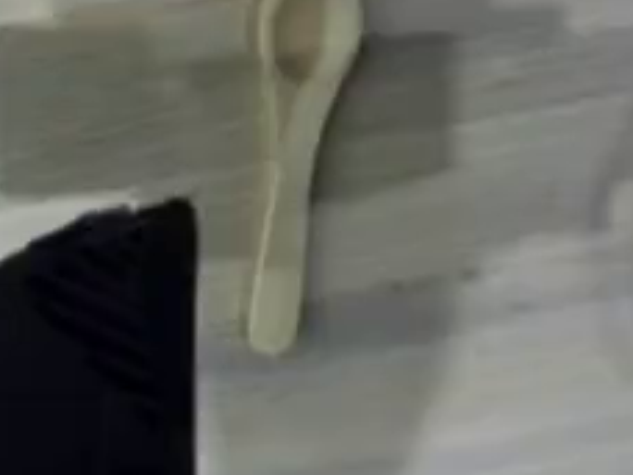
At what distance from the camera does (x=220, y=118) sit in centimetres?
25.4

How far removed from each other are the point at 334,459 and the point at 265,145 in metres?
0.106

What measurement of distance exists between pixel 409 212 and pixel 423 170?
13mm

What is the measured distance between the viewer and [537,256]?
0.954 feet

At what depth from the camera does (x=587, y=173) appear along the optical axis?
0.281 meters

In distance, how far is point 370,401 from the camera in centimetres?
30.5

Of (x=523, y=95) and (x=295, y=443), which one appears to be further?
(x=295, y=443)

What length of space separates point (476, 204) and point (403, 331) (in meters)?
0.043

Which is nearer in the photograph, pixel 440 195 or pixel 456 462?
pixel 440 195

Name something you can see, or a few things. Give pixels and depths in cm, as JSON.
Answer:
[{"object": "utensil", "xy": [292, 148], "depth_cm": 25.9}]

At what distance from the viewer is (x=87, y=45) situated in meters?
0.239

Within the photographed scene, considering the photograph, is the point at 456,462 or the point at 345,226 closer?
the point at 345,226

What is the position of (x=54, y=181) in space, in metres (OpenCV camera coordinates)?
(-0.067, -0.014, 0.254)

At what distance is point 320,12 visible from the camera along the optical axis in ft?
0.800

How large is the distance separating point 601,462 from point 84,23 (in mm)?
210

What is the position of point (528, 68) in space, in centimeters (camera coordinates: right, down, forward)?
(5.3, -4.3, 26.3)

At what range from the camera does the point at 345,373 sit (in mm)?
298

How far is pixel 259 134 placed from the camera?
10.16 inches
